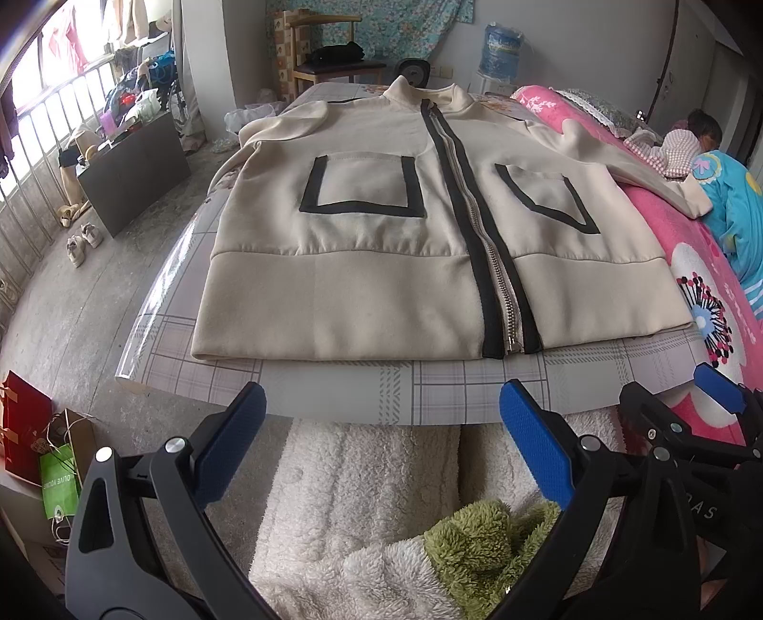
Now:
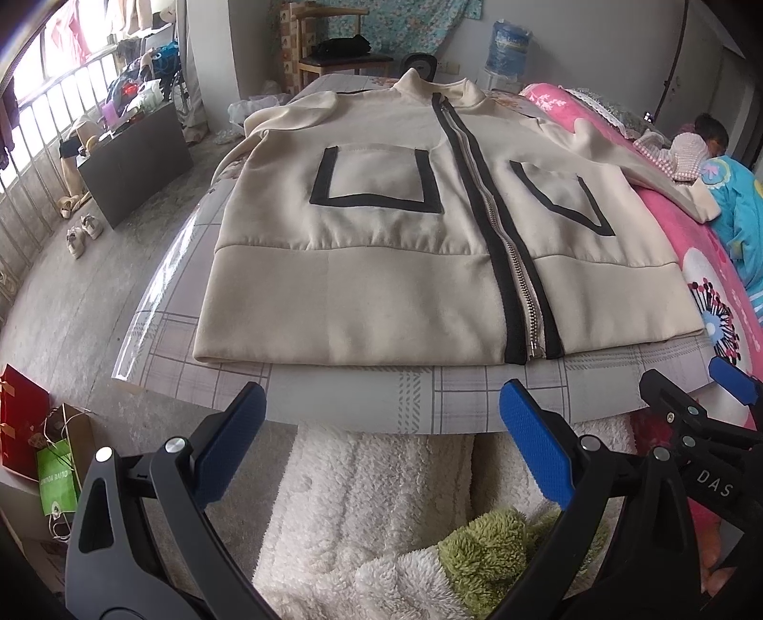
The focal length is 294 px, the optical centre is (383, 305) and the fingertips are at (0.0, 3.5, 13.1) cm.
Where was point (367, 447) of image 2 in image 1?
[354, 438]
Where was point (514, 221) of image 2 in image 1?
[496, 222]
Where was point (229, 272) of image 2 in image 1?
[224, 277]
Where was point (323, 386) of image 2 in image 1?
[310, 380]
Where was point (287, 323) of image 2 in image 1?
[277, 322]
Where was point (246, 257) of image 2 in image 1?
[240, 262]
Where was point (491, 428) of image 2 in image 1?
[470, 420]
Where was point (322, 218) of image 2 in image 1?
[310, 225]
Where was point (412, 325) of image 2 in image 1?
[392, 322]
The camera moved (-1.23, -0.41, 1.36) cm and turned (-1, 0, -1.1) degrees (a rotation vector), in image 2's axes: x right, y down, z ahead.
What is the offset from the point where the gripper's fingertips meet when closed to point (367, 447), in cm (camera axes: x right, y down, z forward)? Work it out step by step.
In image 1: (354, 438)
Lens distortion: too large to triangulate
Depth: about 17.9 cm
Right of the camera: about -1.1 cm
Down from the camera: about 9.4 cm
Offset = (right, down, depth) - fingertips = (-1.1, 9.4, 17.9) - (0.0, 3.5, 13.1) = (-1.1, 5.9, 4.8) cm
Between the fingers? no
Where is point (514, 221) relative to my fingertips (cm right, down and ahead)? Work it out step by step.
In image 1: (496, 222)
Lens distortion: too large to triangulate
Depth: about 25.3 cm
Right of the camera: about 12.5 cm
Down from the camera: about -8.0 cm
Offset = (right, down, depth) - fingertips = (12.5, -8.0, 25.3) - (0.0, 3.5, 13.1) = (12.5, -11.5, 12.2) cm
Between the fingers? no
